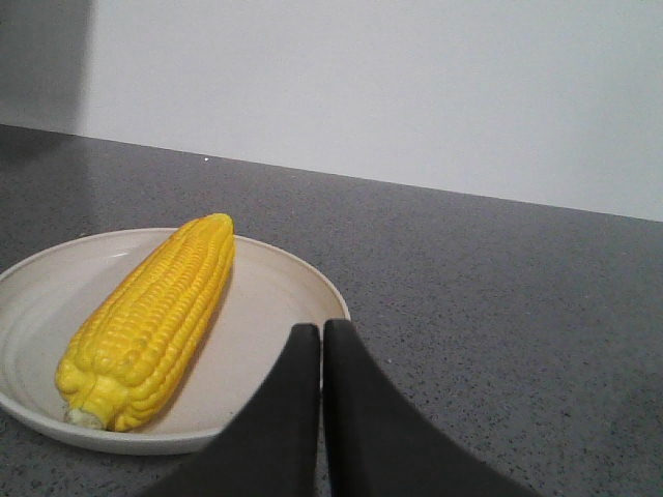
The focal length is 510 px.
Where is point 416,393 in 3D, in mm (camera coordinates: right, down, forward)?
(56, 96, 293)

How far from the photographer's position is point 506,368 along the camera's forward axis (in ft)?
1.055

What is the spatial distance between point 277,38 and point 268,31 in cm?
1.2

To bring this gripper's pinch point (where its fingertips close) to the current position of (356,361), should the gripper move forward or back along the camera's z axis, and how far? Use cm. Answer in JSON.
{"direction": "back", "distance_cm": 2.6}

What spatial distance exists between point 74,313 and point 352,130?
0.434m

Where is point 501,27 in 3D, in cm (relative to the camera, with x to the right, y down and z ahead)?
(20.6, -22.5, 57.8)

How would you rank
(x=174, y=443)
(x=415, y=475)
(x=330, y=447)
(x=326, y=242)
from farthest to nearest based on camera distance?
(x=326, y=242), (x=174, y=443), (x=330, y=447), (x=415, y=475)

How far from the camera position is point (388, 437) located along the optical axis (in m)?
0.071

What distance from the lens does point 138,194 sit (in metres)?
0.515

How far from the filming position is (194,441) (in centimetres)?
20.7

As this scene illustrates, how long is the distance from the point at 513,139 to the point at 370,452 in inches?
25.15

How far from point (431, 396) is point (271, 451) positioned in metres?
0.244

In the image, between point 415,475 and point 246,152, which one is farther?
point 246,152

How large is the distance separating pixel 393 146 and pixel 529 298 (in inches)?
12.03

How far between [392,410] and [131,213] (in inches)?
16.91

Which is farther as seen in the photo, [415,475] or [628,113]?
[628,113]

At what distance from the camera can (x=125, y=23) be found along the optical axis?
0.598 meters

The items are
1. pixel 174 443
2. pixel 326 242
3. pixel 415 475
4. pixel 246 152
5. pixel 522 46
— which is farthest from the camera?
pixel 246 152

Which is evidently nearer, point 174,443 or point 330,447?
point 330,447

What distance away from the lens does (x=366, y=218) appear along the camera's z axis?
1.708ft

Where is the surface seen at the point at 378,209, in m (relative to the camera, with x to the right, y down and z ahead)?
(0.064, -0.019, 0.550)

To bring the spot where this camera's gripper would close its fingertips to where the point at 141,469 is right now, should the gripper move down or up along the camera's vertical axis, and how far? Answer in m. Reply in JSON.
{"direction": "down", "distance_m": 0.072}

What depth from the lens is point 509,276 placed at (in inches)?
17.21

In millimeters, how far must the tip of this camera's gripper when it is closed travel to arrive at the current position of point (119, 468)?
146

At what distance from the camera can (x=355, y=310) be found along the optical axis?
364 mm

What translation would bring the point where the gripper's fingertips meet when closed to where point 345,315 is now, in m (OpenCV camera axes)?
(0.015, 0.022, 0.179)

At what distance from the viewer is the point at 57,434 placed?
7.92 inches
